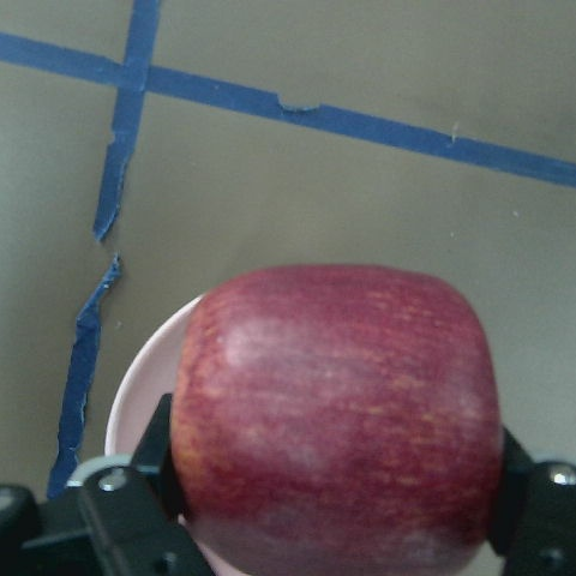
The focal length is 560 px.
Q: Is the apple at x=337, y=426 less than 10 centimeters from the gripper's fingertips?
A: Yes
